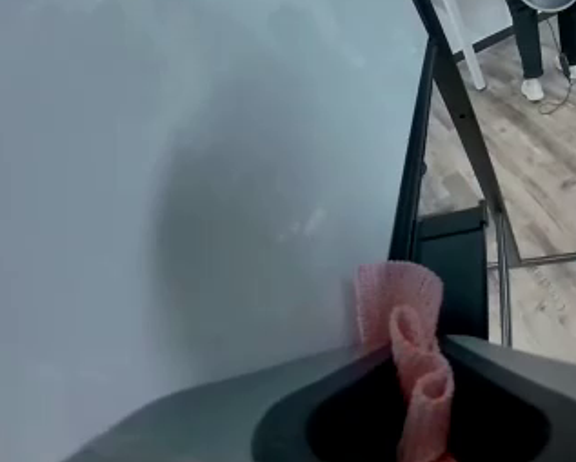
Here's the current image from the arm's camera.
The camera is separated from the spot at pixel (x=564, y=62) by 0.789 meters.
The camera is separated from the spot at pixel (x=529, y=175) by 0.800 meters.
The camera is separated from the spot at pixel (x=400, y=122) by 0.176 meters.
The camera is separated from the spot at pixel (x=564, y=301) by 0.536 meters.
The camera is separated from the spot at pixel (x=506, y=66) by 1.211 meters.
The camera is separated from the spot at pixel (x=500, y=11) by 1.248 meters.
